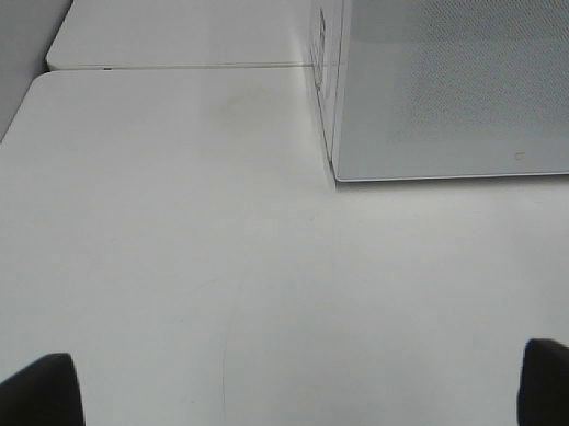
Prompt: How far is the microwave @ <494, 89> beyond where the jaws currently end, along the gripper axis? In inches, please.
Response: 15.1 inches along the approach axis.

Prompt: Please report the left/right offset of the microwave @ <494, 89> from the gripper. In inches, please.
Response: Roughly 7.1 inches to the right.

